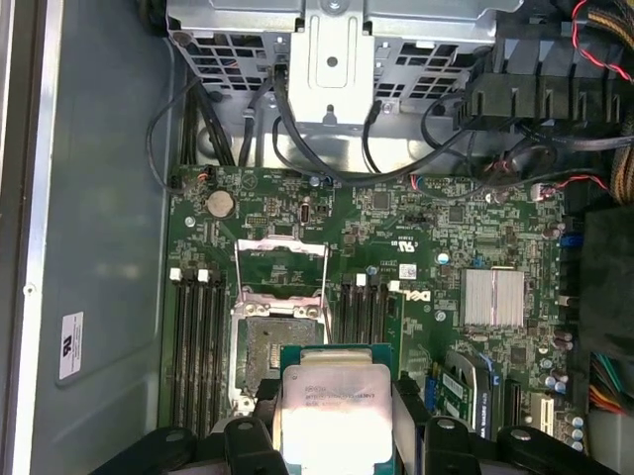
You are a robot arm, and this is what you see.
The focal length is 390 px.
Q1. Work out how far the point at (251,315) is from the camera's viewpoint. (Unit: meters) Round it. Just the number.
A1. 0.29

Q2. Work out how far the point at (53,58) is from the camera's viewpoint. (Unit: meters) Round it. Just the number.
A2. 0.16

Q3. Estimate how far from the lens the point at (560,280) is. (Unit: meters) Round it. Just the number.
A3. 0.30

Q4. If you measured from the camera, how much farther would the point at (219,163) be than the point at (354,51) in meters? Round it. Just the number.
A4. 0.09

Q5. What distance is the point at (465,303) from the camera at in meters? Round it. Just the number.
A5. 0.29

